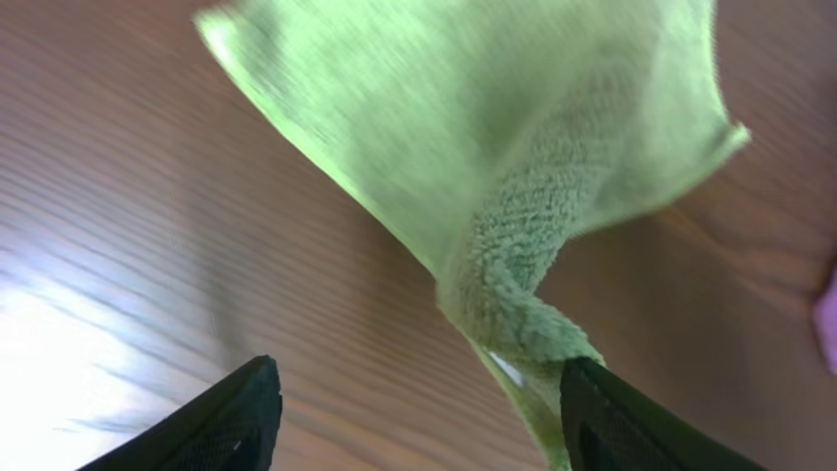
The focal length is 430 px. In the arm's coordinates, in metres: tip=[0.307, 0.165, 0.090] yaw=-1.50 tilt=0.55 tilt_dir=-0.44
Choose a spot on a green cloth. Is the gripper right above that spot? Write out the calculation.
Green cloth: pixel (513, 122)
Going straight down, the gripper lands at: (351, 320)
Error right in the image ≈ 0.078 m
Error up in the image ≈ 0.095 m
Image right, in the arm's axes = (cos(yaw), sin(yaw)) = (cos(-1.50), sin(-1.50)) = (0.071, -0.997)
Image up, in the arm's axes = (-sin(yaw), cos(yaw)) = (0.997, 0.071)
Move = error right × image right + error up × image up = 0.078 × (0.071, -0.997) + 0.095 × (0.997, 0.071) = (0.100, -0.071) m
Target = tip + move = (0.307, 0.165) + (0.100, -0.071) = (0.407, 0.094) m
Distance to move = √(0.100² + (-0.071)²) = 0.123 m
Lined up (within 0.02 m)? 0.123 ≥ 0.02, so no
